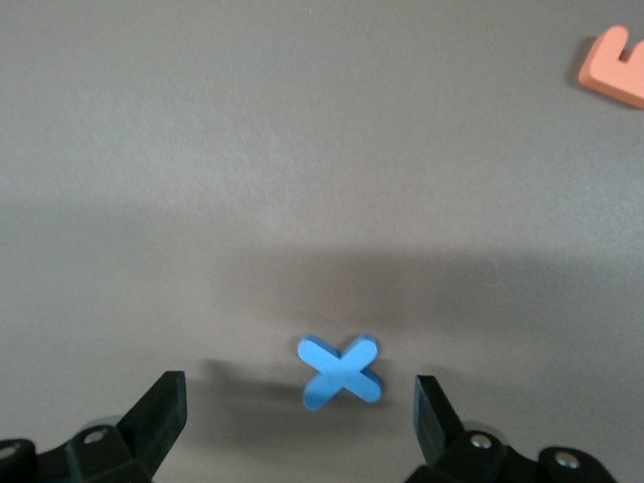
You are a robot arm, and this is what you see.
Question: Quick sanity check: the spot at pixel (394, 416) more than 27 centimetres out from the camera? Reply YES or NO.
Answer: NO

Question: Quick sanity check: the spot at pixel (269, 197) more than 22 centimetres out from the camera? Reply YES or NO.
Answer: NO

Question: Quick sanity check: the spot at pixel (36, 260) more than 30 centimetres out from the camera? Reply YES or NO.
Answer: NO

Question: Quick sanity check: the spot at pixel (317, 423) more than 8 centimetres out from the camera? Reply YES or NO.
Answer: YES

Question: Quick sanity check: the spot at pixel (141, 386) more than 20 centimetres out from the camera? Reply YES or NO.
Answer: NO

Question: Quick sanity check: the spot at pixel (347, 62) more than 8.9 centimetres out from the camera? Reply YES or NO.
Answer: YES

